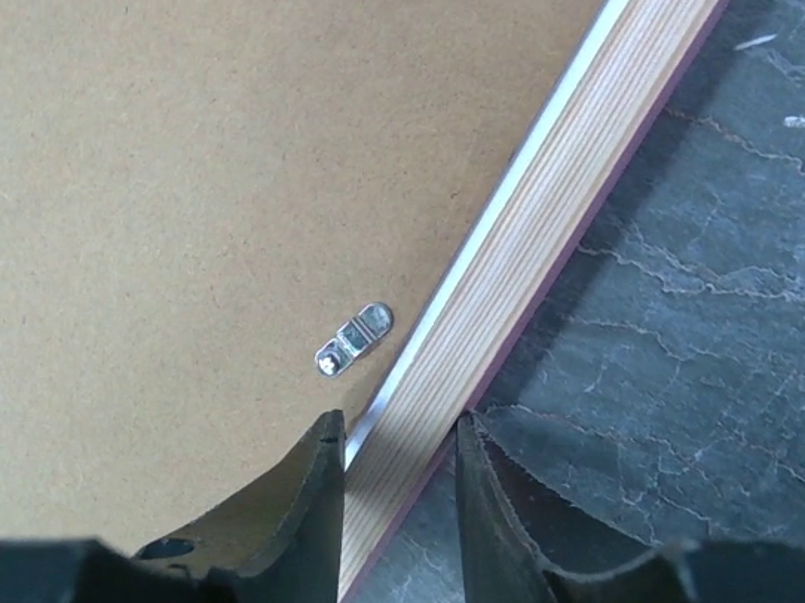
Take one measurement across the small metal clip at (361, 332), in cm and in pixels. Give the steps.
Real size ≈ 2.3 cm
Endpoints: (318, 368), (390, 309)
Size in the image = √((390 − 318)² + (368 − 309)²) = 93 px
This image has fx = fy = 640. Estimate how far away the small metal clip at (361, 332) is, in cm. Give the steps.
Depth = focal length × real size ÷ size in the image = 640 × 2.3 ÷ 93 = 15.8 cm
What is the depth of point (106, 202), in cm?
16.5
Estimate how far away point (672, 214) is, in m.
0.143
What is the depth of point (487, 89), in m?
0.144
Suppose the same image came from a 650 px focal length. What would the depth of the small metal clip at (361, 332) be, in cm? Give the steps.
Depth = focal length × real size ÷ size in the image = 650 × 2.3 ÷ 93 = 16.1 cm
